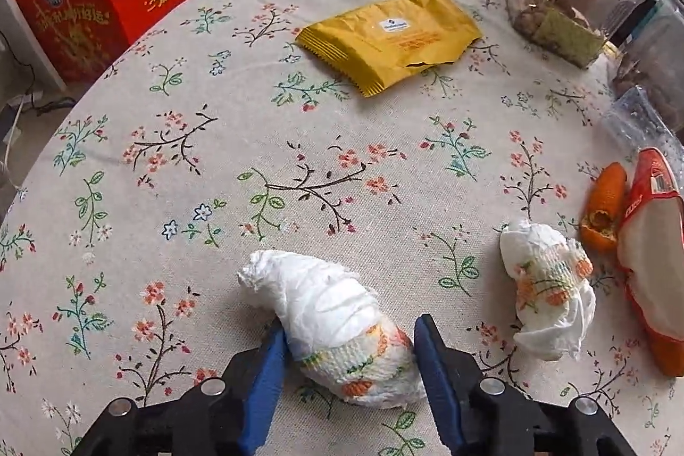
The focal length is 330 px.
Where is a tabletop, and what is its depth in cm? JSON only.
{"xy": [307, 148], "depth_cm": 15.7}
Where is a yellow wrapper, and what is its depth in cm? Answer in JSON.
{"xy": [392, 39], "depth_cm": 17.9}
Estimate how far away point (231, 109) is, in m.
0.159
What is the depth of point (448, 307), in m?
0.142
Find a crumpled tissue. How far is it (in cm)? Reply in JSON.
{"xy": [331, 313], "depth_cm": 10.5}
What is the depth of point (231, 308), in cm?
13.0
